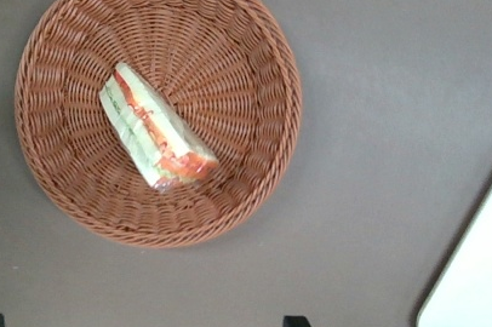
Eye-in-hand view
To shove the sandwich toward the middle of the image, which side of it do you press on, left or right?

Left

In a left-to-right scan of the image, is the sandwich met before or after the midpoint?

Before

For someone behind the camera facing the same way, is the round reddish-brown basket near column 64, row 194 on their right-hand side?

No

